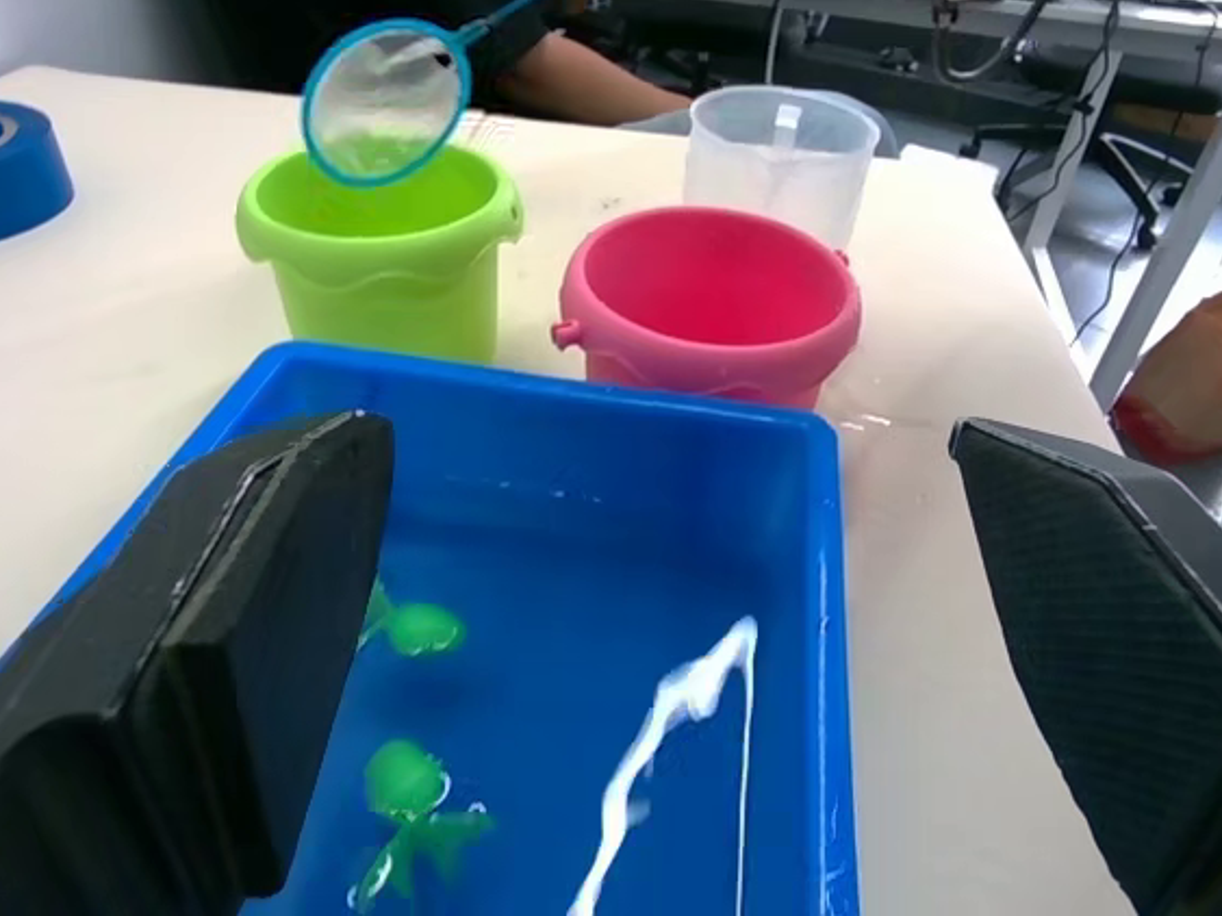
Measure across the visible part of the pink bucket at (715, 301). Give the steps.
Real size ≈ 10.5 cm
Edges: (565, 282), (859, 321)
Size in pixels = √((859 − 565)² + (321 − 282)²) = 297 px
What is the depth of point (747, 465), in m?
0.27
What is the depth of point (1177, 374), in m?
1.37
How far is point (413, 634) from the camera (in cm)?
25.7
